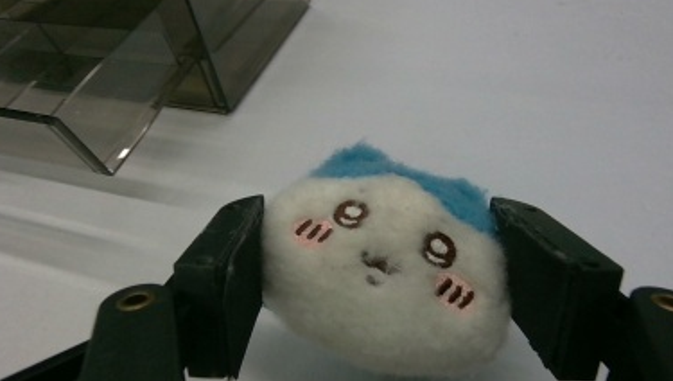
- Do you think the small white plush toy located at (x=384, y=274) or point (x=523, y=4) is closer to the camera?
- Looks like the small white plush toy located at (x=384, y=274).
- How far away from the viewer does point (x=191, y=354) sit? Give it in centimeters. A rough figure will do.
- Point (x=191, y=354) sits about 7 cm away.
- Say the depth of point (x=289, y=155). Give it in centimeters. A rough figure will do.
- That's 19 cm.
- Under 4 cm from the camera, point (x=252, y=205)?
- no
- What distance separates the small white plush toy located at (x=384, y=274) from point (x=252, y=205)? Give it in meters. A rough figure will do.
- My estimate is 0.04 m.
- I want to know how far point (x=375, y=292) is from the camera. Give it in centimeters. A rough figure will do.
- Estimated at 7 cm.
